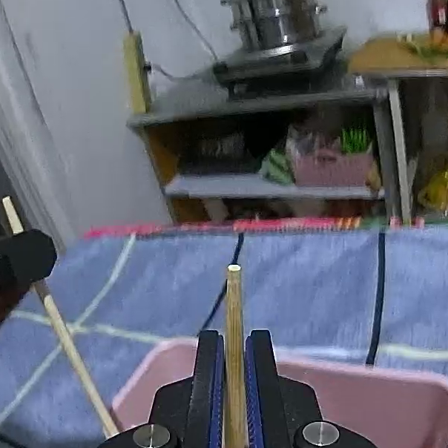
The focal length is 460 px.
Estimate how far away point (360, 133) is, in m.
1.083
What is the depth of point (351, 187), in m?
1.147
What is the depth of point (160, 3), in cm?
136.2
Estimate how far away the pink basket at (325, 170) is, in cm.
121.7
